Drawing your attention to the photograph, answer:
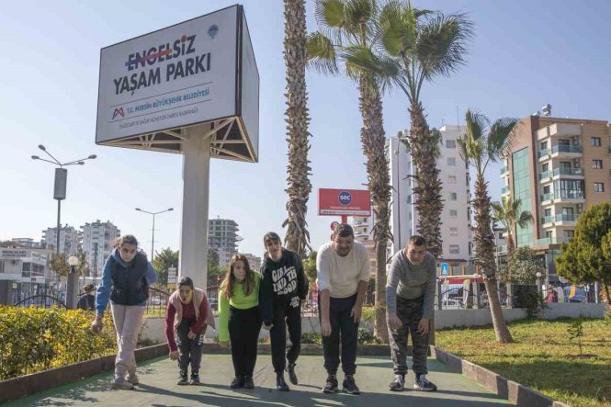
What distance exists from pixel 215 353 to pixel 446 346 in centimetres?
557

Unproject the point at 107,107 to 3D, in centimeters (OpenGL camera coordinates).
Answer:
(-540, 264, -1467)

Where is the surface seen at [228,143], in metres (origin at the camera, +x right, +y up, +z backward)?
(-2.19, 1.68, -15.34)

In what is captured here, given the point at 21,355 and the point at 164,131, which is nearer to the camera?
the point at 21,355

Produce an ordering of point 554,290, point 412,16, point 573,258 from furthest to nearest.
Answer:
point 554,290
point 573,258
point 412,16

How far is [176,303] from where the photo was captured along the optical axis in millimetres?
6296

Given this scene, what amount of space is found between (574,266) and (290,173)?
32.9ft

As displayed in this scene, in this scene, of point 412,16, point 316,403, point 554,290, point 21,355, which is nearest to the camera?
point 316,403

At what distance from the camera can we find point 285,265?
5.93 m

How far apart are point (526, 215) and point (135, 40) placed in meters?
45.7

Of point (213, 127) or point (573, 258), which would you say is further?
point (573, 258)

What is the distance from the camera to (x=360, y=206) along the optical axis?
22.8 m

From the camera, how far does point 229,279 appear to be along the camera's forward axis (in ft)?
19.8

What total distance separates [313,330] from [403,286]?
6798 mm

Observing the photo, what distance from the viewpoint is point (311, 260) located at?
67.4 metres

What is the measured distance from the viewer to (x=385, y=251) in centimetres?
1577

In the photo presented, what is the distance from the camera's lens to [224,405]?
16.1 feet

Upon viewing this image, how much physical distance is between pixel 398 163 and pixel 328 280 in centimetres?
7603

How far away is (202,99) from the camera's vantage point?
1334cm

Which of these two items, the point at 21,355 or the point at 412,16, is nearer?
the point at 21,355

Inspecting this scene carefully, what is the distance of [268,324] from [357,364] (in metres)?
2.82

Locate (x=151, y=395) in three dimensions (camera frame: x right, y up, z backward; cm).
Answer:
(-156, -194, -538)

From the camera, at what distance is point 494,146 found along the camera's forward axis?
14.7 m
